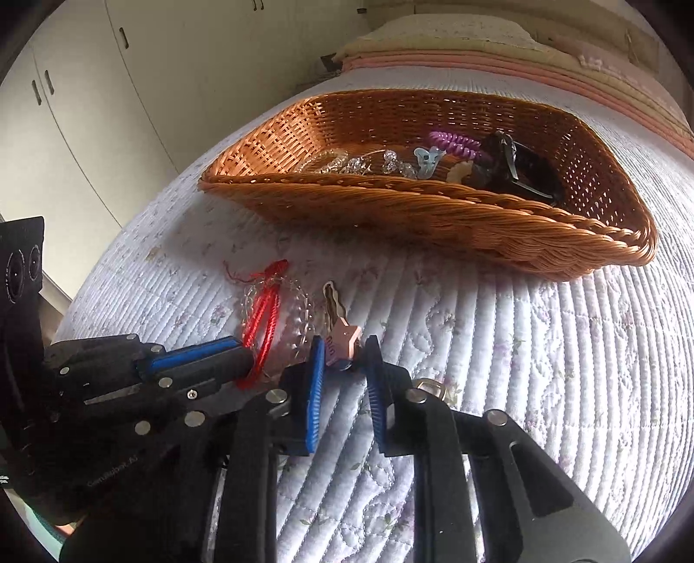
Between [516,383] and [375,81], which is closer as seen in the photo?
[516,383]

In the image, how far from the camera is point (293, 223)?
0.191 meters

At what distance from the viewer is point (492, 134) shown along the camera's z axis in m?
0.128

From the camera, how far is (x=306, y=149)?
24.5 centimetres

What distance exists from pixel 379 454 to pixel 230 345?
9.0 centimetres

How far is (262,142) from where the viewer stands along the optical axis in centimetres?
20.2

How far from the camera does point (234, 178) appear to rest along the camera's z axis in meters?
0.143

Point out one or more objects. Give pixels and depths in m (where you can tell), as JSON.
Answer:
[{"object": "pink-ended hair clip", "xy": [341, 334], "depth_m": 0.124}, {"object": "wicker basket", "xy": [434, 217]}]

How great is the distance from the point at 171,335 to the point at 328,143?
0.242m

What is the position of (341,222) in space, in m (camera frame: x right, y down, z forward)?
(-0.003, -0.036, 0.161)

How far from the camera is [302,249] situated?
0.183 m

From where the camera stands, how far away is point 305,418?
0.074 meters

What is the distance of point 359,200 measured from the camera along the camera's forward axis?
0.108 m

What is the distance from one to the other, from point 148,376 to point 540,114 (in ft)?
1.094

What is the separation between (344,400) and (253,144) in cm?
20.4

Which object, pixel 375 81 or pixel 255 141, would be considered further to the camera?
pixel 375 81

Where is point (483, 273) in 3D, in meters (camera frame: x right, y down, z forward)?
(0.079, -0.005, 0.140)

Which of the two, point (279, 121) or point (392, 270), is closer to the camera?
point (392, 270)
